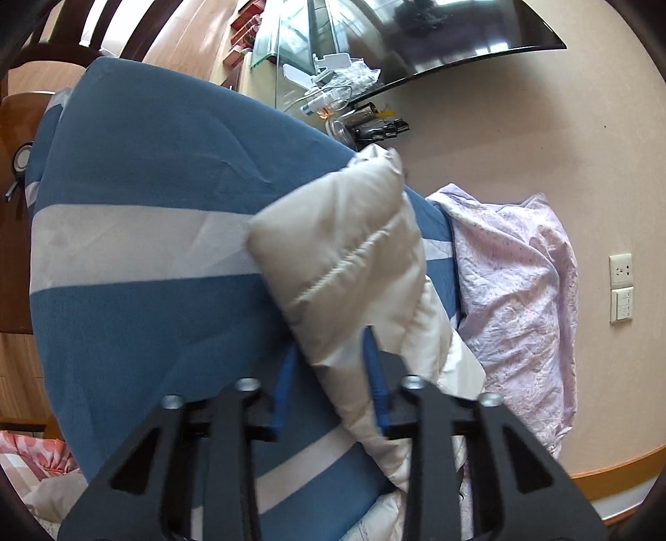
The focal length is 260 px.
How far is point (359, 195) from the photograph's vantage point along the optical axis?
12.3 cm

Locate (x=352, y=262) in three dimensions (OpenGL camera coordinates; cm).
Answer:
(0.9, 0.4, -11.6)

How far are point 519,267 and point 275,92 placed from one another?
2.264ft

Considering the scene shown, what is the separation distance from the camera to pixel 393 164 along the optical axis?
0.470ft

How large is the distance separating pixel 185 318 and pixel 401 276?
0.121m

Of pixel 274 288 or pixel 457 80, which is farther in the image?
pixel 457 80

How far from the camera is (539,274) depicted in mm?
376

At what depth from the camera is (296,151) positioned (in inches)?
5.58

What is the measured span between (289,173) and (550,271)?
527mm

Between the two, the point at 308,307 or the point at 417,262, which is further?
the point at 417,262

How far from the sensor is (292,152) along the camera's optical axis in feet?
0.456

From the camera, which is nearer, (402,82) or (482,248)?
(482,248)

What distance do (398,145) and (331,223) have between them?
0.730 metres

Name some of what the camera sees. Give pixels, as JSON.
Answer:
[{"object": "dark curved screen", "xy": [458, 37]}]

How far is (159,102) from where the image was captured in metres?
0.075

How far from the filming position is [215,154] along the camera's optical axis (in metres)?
0.099

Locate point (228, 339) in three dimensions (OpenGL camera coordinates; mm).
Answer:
(-44, -29, -99)

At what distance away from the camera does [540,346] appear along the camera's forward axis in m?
0.367
